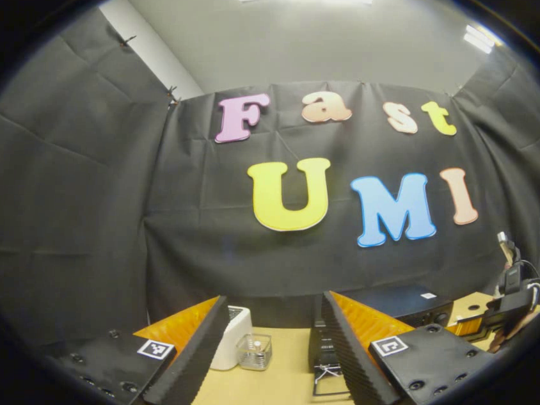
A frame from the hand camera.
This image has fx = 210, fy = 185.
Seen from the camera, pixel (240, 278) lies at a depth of 74cm.
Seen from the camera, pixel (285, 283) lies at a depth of 72cm.
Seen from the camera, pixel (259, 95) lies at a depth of 111cm.
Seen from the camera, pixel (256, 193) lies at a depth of 85cm.
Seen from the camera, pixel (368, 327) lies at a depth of 8cm.
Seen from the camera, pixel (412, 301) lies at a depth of 38cm.
